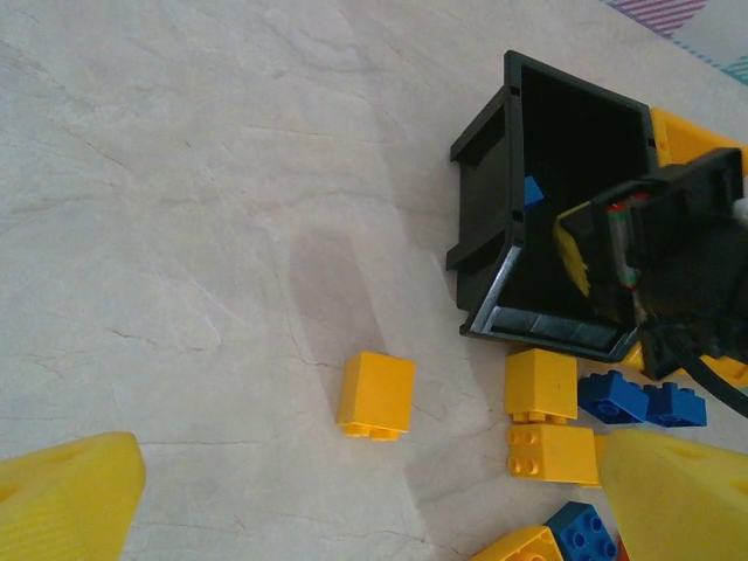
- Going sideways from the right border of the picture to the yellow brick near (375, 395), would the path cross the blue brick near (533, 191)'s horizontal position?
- yes
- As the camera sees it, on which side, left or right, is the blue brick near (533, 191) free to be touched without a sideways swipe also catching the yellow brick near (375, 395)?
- right
